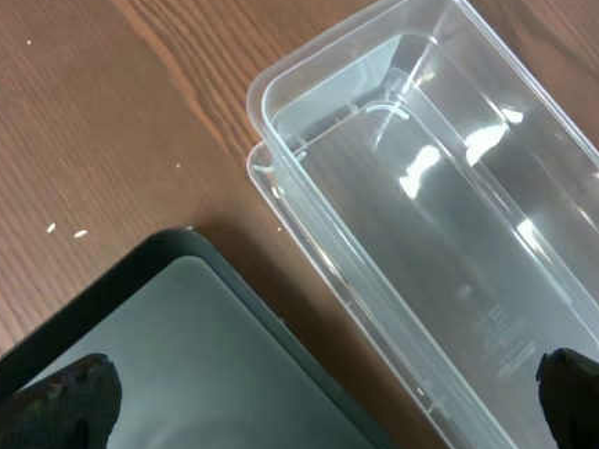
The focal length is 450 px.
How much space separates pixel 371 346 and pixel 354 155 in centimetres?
13.1

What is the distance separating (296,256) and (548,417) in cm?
21.4

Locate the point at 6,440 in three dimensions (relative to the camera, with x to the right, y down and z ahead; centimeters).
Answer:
(-4.2, 3.1, 6.7)

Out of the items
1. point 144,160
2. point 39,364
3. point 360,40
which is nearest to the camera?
point 360,40

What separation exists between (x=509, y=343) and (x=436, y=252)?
7.8 centimetres

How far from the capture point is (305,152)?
1.033 ft

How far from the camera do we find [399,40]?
289mm

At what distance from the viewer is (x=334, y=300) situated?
0.961 feet

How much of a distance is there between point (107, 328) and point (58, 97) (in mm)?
161

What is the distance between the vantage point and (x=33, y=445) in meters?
0.072

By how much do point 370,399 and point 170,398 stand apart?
4.77 inches

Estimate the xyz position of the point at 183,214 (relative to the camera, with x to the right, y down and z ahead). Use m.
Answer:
(-0.076, -0.007, 0.301)

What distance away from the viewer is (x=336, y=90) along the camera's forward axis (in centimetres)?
27.8

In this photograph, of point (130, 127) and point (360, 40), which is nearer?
point (360, 40)

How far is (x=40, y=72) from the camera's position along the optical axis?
0.317 metres

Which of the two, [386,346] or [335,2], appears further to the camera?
[335,2]

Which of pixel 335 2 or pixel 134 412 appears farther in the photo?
pixel 335 2

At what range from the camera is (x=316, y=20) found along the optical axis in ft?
1.127

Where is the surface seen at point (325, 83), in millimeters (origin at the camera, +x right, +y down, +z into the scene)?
(15, -81, 255)

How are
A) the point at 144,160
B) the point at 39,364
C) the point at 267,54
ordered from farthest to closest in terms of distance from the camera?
the point at 267,54 > the point at 144,160 > the point at 39,364

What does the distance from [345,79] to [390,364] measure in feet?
0.594

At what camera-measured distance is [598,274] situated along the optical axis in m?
0.311

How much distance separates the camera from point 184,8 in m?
0.337
